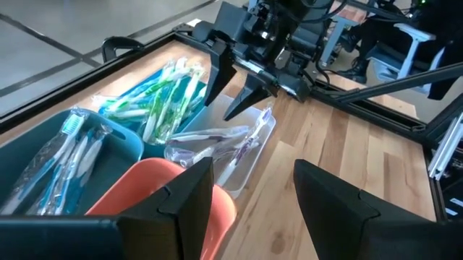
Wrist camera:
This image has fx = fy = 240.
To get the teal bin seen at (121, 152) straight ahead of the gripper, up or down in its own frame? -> down
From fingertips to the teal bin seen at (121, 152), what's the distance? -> approx. 32.3 centimeters
